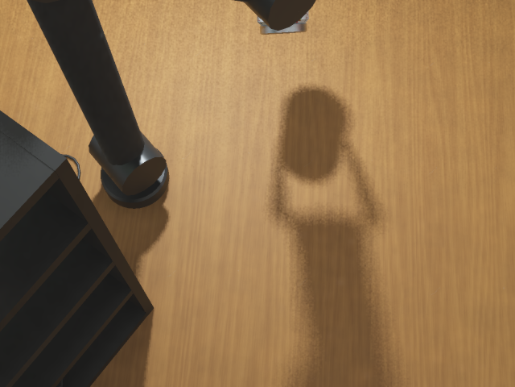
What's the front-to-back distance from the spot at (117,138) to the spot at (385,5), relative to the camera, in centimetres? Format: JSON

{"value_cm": 36}

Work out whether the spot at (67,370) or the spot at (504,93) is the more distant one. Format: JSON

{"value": "spot at (504,93)"}

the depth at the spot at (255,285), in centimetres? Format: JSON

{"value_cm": 120}

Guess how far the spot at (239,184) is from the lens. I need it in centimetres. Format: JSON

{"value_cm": 128}

